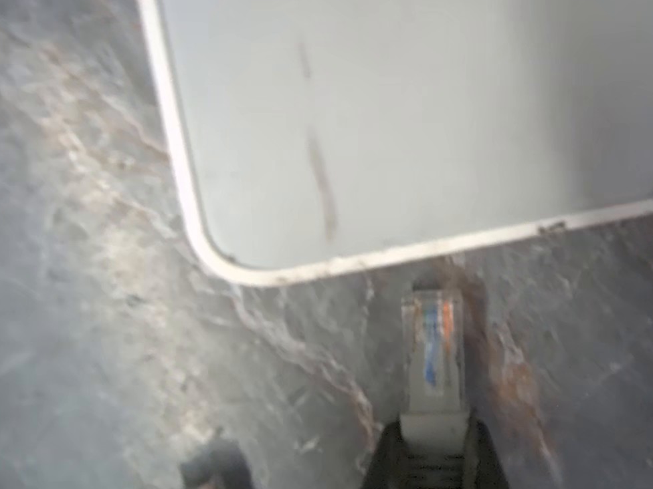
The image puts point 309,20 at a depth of 6.7 cm.
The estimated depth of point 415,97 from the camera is 6.7 cm.
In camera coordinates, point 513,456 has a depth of 9.9 cm.
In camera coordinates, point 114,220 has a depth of 9.8 cm.
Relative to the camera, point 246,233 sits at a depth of 7.4 cm.
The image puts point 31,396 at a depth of 10.7 cm.
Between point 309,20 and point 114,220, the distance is 5.5 cm.
